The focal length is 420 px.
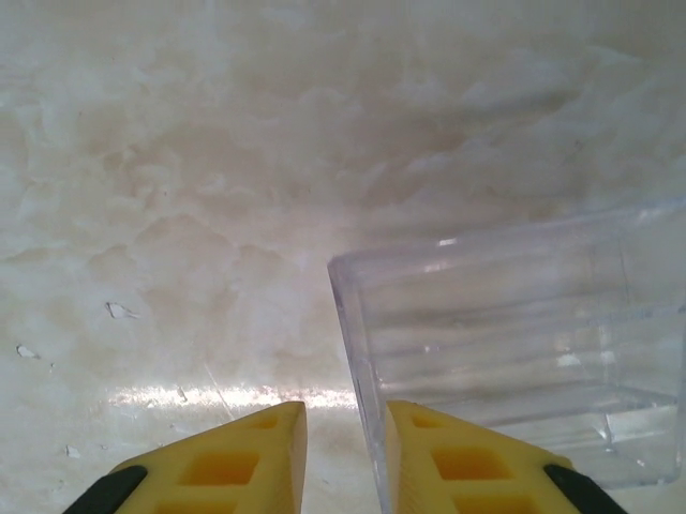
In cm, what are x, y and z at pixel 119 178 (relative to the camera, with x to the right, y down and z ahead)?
(-9.8, -3.7, 18.3)

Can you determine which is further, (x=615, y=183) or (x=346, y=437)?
(x=346, y=437)

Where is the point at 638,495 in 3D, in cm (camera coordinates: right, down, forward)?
(13.6, 10.8, 19.3)

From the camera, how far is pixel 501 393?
0.189m

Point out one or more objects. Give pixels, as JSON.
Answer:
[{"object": "clear transparent plastic box", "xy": [515, 321]}]

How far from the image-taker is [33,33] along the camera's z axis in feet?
0.577

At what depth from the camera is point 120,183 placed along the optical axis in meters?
0.184

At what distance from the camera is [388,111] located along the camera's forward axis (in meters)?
0.173

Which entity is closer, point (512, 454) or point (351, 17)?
point (512, 454)

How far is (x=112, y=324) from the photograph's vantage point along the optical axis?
0.194 metres

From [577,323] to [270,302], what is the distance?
0.135 metres

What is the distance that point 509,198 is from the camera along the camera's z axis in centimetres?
17.6

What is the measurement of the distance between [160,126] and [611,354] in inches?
8.64

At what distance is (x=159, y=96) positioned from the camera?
17.7cm

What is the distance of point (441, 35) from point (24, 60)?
0.575 feet

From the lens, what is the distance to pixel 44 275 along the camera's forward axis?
192 millimetres

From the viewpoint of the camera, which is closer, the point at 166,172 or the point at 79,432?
the point at 166,172

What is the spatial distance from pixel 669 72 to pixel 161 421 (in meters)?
0.266
